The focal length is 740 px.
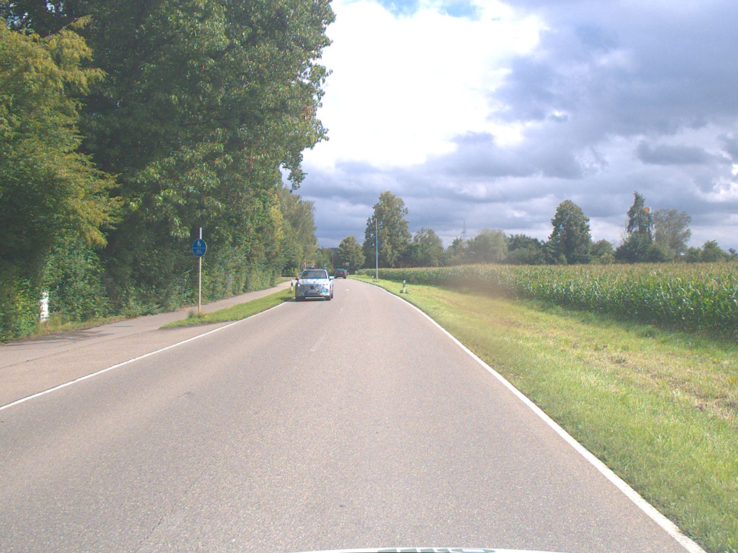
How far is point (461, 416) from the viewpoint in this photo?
7961 millimetres

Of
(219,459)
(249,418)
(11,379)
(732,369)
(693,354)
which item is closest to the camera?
(219,459)

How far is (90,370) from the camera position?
1239 cm

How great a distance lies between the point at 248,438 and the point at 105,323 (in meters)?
22.3

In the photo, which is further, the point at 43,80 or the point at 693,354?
the point at 43,80

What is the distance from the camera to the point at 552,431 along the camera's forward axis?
23.7 ft

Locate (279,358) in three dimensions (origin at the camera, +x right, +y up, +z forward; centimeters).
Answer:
(-157, -138, 1323)

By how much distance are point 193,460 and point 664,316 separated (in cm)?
1973

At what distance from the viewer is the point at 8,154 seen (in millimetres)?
18748

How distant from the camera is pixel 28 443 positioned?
699cm

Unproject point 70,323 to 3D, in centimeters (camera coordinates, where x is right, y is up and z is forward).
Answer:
(-996, -150, 2528)

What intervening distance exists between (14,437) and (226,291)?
4457 cm

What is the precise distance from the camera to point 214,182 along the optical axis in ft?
91.7

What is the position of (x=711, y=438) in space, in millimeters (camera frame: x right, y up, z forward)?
(3163, -1434, 6781)

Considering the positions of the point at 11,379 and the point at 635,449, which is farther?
the point at 11,379

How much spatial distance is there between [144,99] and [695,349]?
870 inches

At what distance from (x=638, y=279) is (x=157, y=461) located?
2177 centimetres

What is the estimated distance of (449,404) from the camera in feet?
28.7

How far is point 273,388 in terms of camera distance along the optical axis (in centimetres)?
980

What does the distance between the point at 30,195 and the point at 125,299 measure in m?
12.8

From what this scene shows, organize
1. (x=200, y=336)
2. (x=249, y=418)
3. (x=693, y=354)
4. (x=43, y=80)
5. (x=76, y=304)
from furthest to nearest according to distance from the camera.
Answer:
(x=76, y=304) > (x=200, y=336) > (x=43, y=80) > (x=693, y=354) > (x=249, y=418)

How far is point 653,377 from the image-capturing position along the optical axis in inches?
472

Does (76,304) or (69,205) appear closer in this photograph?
(69,205)
